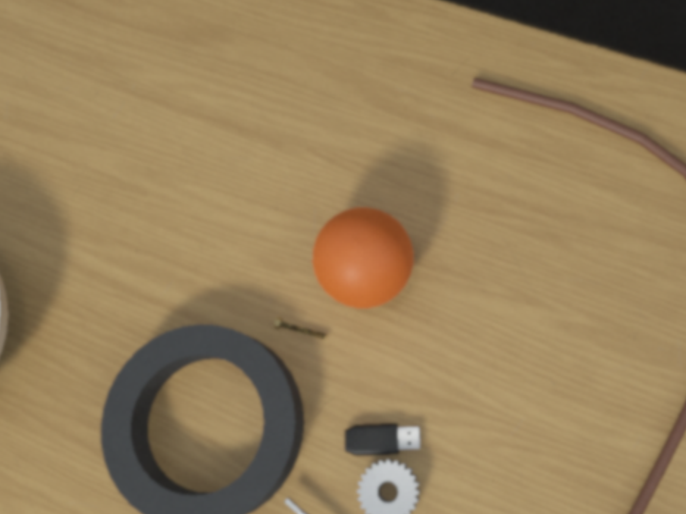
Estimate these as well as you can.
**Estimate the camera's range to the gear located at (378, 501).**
~0.425 meters

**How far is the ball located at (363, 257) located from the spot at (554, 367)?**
~0.127 meters

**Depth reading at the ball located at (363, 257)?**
~0.414 meters

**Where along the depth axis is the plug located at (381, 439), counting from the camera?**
~0.439 meters

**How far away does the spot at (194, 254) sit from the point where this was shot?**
~0.490 meters

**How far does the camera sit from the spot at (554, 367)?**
~0.439 meters

